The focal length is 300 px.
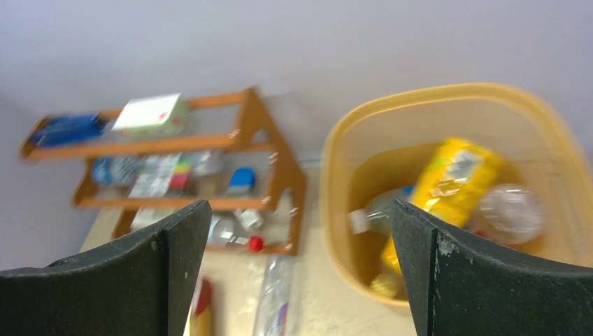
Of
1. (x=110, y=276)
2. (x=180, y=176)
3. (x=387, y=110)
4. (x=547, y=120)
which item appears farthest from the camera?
(x=180, y=176)

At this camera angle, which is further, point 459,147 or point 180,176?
point 180,176

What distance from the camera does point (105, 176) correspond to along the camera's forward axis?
2.014ft

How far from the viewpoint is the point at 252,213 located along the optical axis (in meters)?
0.655

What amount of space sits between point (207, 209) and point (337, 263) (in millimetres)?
184

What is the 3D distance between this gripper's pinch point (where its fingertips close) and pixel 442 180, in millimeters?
248

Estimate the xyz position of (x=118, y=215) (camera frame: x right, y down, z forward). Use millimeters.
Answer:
(-516, 121, 841)

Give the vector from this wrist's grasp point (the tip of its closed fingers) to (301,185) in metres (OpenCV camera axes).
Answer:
(0.001, 0.013, 0.510)

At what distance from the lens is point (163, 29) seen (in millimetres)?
463

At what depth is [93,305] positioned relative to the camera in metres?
0.066

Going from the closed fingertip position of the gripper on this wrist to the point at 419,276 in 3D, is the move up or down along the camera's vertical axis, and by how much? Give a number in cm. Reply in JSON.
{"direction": "down", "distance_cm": 2.3}

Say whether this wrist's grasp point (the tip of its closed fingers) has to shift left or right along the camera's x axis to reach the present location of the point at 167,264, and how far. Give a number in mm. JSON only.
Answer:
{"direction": "left", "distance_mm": 44}

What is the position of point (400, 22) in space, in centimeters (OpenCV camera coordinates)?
(13.3, -20.3, 40.5)

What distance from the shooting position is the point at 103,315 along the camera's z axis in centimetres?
7.0

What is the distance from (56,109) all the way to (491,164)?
88.6 cm

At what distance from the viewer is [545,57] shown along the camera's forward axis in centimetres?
42.4

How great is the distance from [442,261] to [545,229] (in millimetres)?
306

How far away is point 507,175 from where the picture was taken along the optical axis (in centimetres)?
36.5

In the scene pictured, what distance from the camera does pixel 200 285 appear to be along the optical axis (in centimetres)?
60.0

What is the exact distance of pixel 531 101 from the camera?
12.53 inches

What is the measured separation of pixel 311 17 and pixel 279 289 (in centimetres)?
48.8

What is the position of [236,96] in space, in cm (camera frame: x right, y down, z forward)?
(-10.2, -11.9, 47.3)

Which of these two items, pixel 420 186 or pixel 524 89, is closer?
pixel 420 186

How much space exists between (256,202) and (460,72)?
390mm

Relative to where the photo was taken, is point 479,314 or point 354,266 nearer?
point 479,314

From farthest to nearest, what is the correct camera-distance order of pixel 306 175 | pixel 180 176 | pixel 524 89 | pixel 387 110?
pixel 306 175 → pixel 180 176 → pixel 524 89 → pixel 387 110

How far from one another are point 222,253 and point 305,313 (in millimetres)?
236
